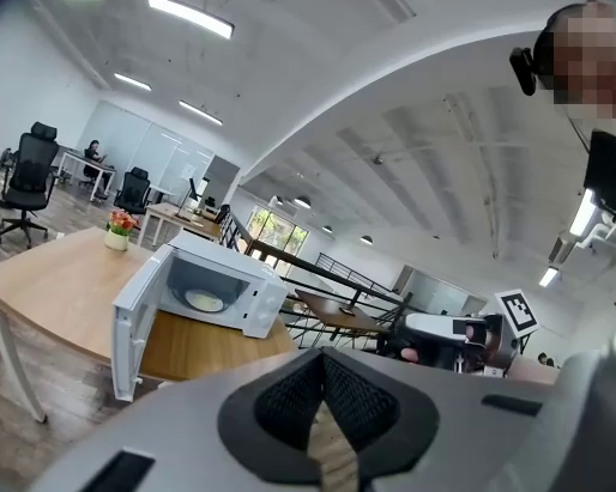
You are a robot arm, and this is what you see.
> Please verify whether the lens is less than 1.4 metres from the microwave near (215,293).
yes
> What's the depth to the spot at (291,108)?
3.02 metres
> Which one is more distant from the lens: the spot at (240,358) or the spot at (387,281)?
the spot at (387,281)
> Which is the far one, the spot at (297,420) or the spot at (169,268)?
the spot at (169,268)
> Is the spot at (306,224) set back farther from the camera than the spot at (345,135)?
yes
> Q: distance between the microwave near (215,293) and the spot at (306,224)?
5.91 metres
